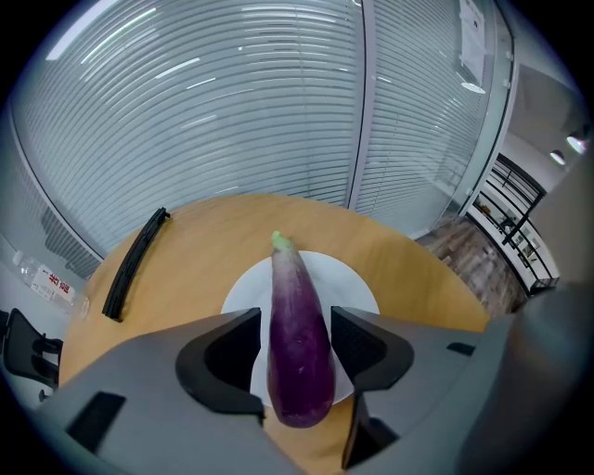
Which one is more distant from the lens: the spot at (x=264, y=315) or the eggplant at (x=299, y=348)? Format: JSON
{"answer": "spot at (x=264, y=315)"}

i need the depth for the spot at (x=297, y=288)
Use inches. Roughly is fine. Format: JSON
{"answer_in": 4}

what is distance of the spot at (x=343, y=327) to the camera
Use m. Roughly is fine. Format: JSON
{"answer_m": 0.07}

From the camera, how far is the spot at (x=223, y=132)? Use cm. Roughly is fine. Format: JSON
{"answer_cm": 26}

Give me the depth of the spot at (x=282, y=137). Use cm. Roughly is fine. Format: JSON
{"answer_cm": 31}

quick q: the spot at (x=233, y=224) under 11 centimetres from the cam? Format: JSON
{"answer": false}

